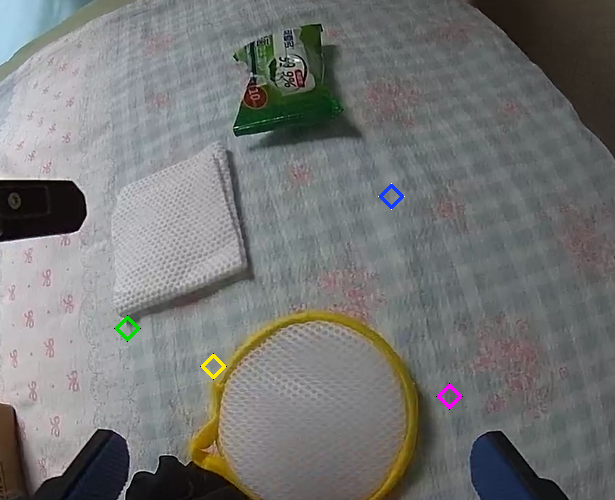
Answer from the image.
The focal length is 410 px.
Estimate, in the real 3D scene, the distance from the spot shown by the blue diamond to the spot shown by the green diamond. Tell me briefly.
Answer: Around 19.8 cm, point to point.
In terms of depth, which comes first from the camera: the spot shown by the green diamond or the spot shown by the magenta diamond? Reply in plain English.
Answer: The spot shown by the magenta diamond, by the look of it.
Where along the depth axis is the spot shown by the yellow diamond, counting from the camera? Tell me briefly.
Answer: Estimated at 23.6 cm.
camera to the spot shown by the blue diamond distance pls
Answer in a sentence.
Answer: That's 25.6 cm.
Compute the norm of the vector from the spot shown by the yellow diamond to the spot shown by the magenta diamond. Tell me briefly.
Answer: About 14.0 cm apart.
